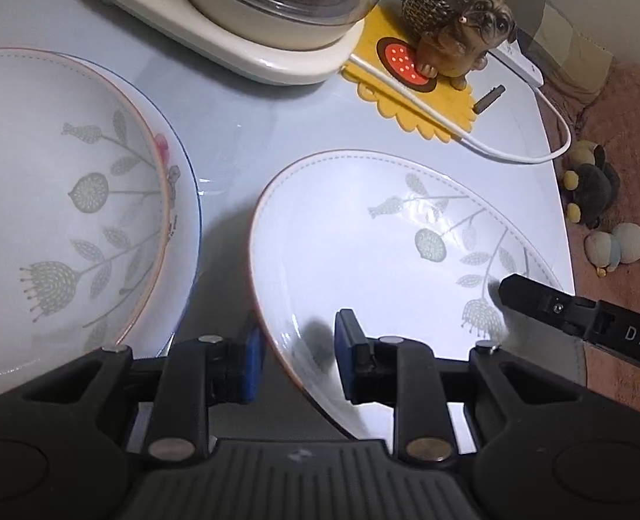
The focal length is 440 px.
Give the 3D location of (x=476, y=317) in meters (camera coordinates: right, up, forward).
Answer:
(0.083, -0.031, 0.223)

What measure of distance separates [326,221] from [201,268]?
0.078 meters

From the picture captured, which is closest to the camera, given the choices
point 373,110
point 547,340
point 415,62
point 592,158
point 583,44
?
point 547,340

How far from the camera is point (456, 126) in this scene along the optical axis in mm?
372

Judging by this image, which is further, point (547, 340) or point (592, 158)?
point (592, 158)

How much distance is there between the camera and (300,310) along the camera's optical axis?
0.170 metres

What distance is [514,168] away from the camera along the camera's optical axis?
421 millimetres

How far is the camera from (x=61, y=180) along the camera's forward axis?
0.617 feet

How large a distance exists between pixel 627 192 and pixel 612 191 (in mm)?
135

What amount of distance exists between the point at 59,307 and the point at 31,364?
0.099 ft

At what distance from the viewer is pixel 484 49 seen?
1.168 feet

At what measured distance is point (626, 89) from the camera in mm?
1352

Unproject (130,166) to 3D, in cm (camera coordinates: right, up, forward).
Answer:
(-9.1, 4.4, 19.5)

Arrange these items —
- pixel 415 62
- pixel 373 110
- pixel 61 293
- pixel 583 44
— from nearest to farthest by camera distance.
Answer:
pixel 61 293, pixel 373 110, pixel 415 62, pixel 583 44

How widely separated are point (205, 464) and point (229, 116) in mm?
254

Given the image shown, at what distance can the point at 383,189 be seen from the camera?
0.219 m

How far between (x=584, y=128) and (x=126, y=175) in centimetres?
174.3

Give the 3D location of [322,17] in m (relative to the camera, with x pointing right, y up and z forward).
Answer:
(0.003, 0.156, 0.255)

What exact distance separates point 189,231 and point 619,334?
0.196 m

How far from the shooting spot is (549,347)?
21.1 cm

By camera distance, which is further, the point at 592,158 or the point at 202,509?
the point at 592,158

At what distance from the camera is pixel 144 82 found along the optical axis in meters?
0.254

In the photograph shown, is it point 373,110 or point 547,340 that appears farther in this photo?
point 373,110
